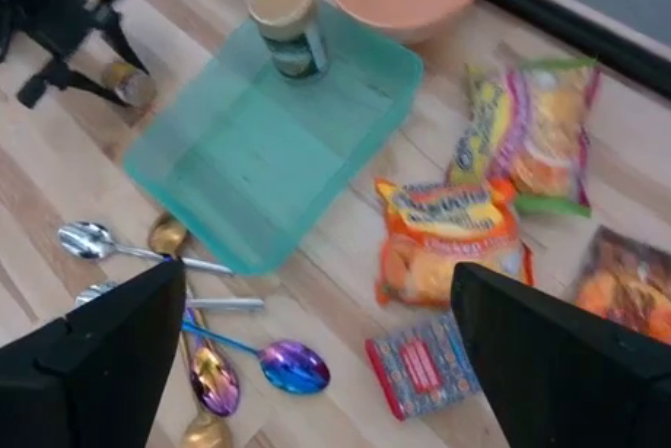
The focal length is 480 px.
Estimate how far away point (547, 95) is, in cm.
40.8
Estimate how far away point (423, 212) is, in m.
0.41
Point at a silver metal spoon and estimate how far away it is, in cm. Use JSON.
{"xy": [86, 238], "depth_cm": 51.9}
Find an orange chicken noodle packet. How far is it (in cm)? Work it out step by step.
Location: (452, 224)
Endpoints: (383, 243), (519, 241)
Span in the image = sqrt((519 - 383)^2 + (243 - 241)^2) = 136 px
Actual span ≈ 11.0 cm
Distance from the camera = focal length * actual span / span in the image = 480 * 11.0 / 136 = 38.8 cm
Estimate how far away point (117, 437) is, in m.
0.07
